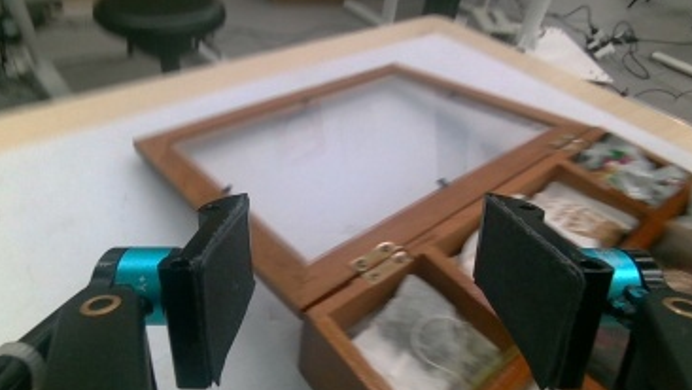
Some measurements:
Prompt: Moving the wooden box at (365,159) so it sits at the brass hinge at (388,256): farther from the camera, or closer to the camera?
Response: closer

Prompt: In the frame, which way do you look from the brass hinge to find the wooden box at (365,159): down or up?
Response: up

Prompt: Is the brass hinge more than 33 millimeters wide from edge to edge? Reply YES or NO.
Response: NO

